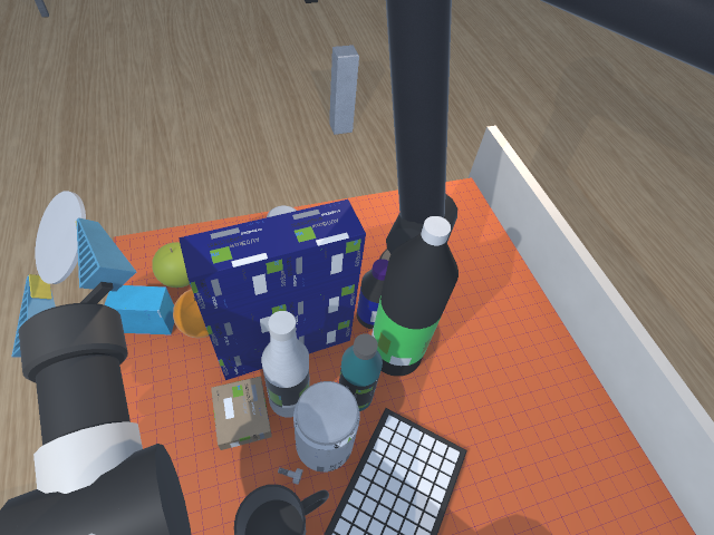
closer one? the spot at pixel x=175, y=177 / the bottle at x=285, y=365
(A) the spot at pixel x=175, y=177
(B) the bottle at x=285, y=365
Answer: (B)
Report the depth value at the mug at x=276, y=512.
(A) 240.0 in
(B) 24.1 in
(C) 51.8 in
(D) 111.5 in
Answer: (B)
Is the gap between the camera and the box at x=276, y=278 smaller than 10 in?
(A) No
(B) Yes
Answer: (A)
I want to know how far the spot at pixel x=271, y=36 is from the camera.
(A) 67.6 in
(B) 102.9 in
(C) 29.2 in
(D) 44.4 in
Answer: (B)
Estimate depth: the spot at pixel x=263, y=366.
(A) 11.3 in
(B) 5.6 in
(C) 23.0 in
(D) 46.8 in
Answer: (C)
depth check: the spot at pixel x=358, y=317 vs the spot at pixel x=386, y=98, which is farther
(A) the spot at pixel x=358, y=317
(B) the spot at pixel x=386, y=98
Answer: (B)
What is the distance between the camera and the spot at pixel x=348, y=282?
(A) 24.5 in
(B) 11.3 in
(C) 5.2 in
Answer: (A)
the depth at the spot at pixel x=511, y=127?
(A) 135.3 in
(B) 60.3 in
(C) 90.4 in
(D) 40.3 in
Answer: (C)
